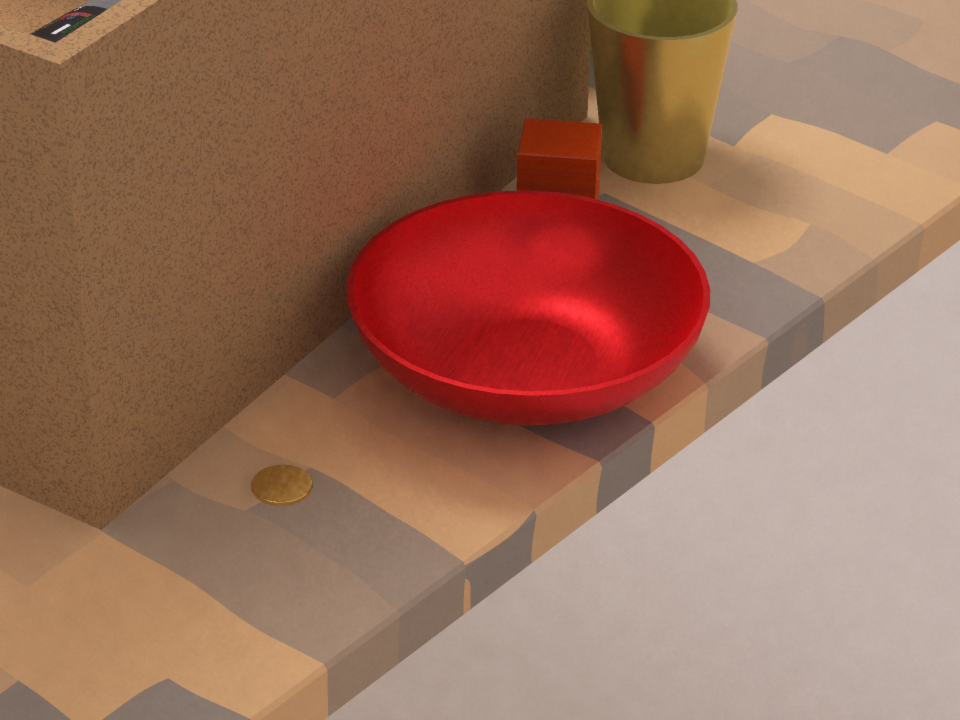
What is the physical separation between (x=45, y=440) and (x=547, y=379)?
229 millimetres

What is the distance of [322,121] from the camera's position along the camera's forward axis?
117.1 centimetres

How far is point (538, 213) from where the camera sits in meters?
1.261

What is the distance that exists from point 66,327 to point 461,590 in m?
0.194

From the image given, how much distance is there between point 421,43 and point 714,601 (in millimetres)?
1222

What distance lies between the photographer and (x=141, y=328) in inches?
43.31

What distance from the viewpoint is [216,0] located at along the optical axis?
1070 millimetres

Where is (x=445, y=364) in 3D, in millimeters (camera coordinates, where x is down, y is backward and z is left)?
(2, -1214, 15)

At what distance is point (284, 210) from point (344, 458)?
0.110 metres

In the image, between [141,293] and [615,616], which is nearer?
[141,293]

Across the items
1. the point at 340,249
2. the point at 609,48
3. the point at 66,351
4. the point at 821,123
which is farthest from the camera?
the point at 821,123

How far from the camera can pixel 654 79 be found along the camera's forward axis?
1.304 meters

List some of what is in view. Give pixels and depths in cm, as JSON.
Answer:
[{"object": "cup", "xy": [658, 82], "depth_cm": 130.5}]

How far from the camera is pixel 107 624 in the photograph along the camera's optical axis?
1076 millimetres

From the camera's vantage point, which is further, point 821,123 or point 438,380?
point 821,123

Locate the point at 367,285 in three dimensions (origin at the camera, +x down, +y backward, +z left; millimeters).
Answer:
(-33, -1215, 50)

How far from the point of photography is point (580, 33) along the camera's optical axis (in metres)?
1.362

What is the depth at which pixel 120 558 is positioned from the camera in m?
1.109
